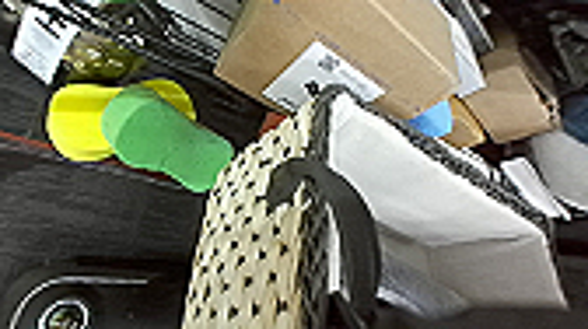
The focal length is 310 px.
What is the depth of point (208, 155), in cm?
57.2
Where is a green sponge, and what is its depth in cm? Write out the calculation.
Location: (159, 141)
Opposite edges: (145, 167), (180, 115)
Apparent size = √((180 - 145)² + (167 - 115)²) = 63 px
Actual size ≈ 10.0 cm
Depth = focal length × actual size / apparent size = 310 × 10.0 / 63 = 49.2 cm
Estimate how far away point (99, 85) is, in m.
0.526
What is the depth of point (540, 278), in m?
0.382
